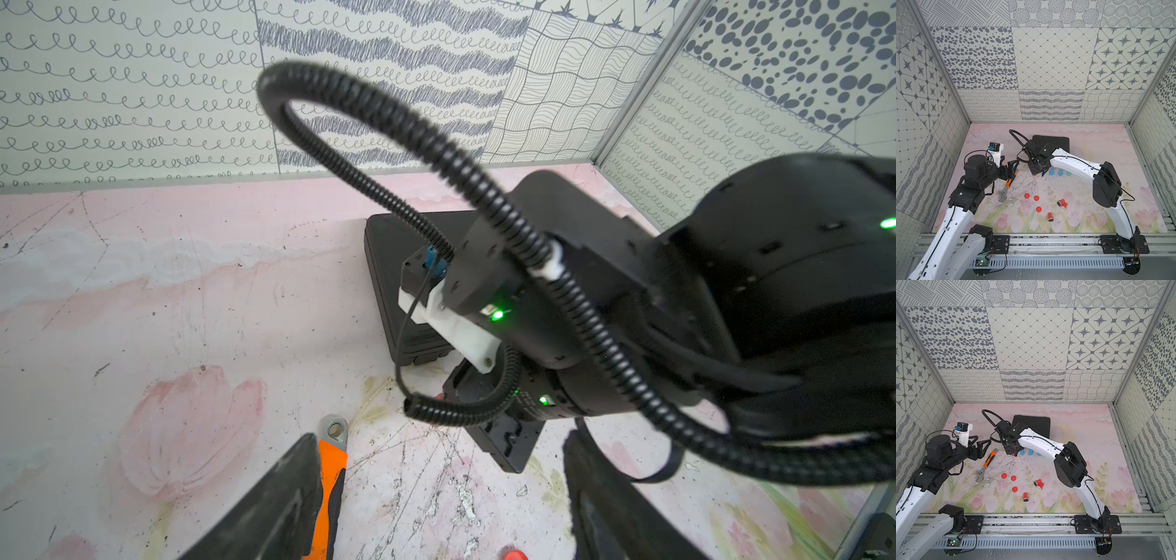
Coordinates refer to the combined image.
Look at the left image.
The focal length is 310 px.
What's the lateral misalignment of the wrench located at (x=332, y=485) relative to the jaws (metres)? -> Left 0.096 metres.
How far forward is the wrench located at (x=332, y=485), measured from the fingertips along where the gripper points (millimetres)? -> 105 millimetres.
